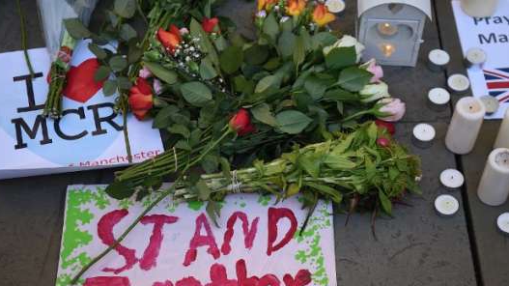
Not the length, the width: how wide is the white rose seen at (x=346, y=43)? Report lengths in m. 0.07 m.
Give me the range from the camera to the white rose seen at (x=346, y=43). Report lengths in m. 1.79 m.
